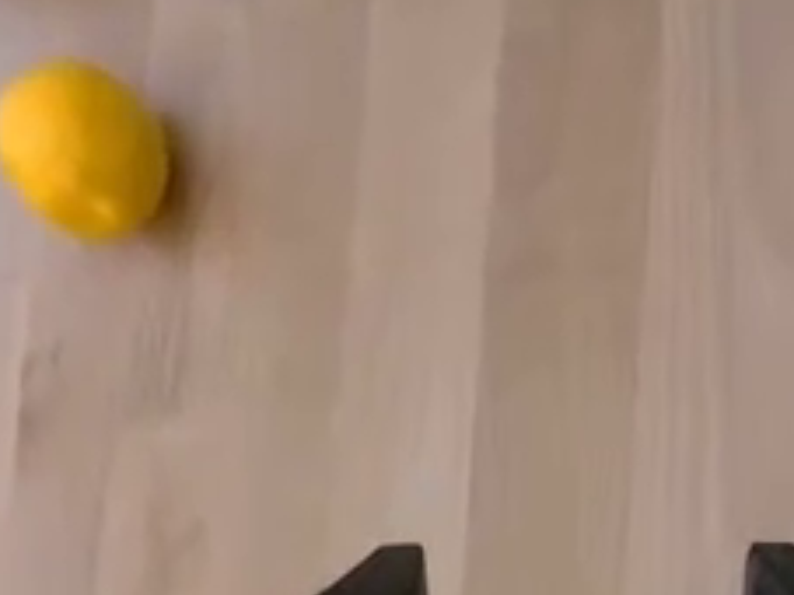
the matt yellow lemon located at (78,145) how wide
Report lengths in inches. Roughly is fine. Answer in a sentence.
The matt yellow lemon located at (78,145) measures 2 inches across.
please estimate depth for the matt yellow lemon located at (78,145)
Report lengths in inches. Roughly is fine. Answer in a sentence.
The camera sees the matt yellow lemon located at (78,145) at a depth of 14 inches.
